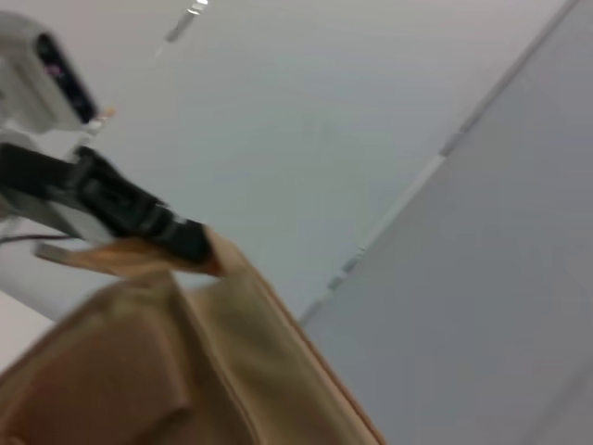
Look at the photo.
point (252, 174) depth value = 78.1 centimeters
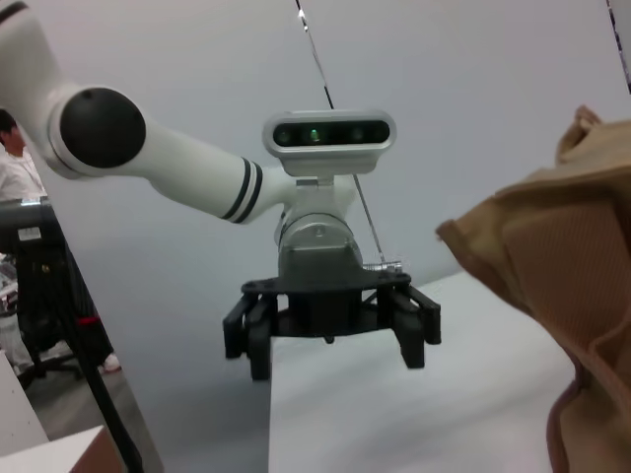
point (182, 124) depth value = 82.6 centimeters
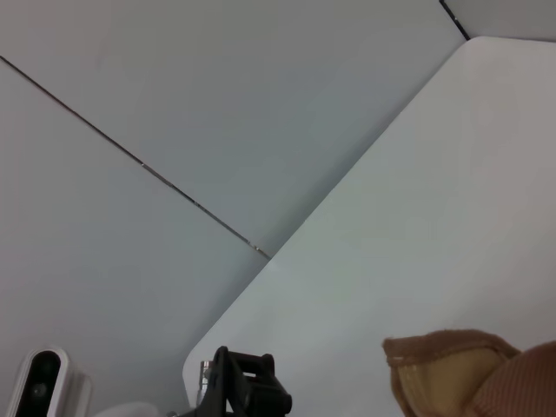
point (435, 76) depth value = 68.8 centimeters
